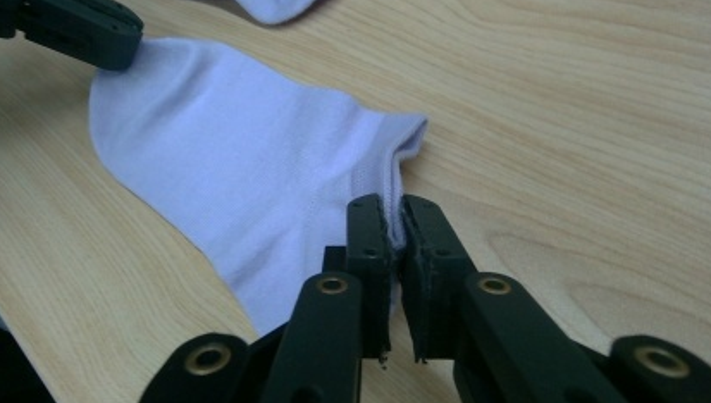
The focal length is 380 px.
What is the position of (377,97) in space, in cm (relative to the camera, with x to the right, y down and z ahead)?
(1.0, -4.5, 16.2)

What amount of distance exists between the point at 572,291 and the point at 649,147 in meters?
0.06

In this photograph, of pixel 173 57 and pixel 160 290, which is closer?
pixel 160 290

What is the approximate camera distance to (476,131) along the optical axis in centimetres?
14.6

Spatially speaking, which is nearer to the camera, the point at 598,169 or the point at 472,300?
the point at 472,300

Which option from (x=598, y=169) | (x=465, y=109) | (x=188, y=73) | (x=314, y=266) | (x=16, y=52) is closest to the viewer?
(x=314, y=266)

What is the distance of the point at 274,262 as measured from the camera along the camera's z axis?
0.385ft

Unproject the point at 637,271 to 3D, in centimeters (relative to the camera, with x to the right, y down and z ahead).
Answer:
(8.7, 2.1, 11.4)

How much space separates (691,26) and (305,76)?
16.2cm

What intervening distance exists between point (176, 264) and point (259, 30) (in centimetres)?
12.6

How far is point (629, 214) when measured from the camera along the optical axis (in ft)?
0.40

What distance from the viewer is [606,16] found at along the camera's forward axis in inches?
6.32

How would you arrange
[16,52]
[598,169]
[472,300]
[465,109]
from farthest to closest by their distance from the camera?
1. [16,52]
2. [465,109]
3. [598,169]
4. [472,300]

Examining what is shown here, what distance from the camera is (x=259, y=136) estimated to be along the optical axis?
158 millimetres

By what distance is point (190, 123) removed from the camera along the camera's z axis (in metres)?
0.17

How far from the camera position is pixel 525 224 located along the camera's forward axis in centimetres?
12.6

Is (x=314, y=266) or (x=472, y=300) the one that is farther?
(x=314, y=266)

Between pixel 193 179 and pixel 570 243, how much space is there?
0.14m

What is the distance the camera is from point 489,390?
60 millimetres

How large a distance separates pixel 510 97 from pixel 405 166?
5.3 cm

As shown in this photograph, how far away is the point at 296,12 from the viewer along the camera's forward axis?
0.19 meters

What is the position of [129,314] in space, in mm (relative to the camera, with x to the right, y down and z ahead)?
(-82, 41, 136)

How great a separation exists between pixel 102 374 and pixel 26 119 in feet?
0.49
